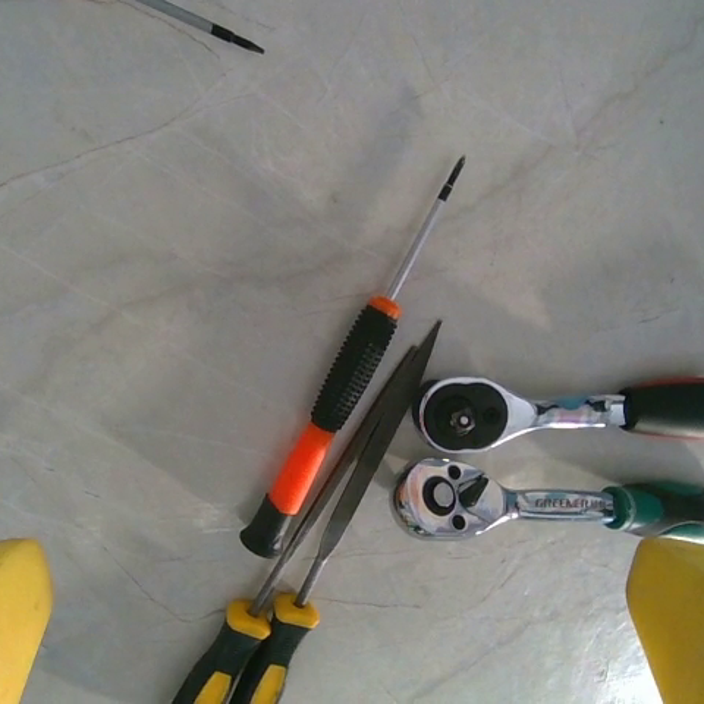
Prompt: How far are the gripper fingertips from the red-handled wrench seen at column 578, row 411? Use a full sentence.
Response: Measured from the fingertips, the red-handled wrench seen at column 578, row 411 is 147 mm away.

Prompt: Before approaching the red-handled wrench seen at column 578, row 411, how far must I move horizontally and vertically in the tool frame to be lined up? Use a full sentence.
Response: To center the red-handled wrench seen at column 578, row 411 on the tool axis, the gripper moves 89 mm right and 39 mm down.

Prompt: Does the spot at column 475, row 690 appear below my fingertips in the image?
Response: Yes.

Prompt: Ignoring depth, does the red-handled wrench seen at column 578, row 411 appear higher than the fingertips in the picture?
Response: Yes.

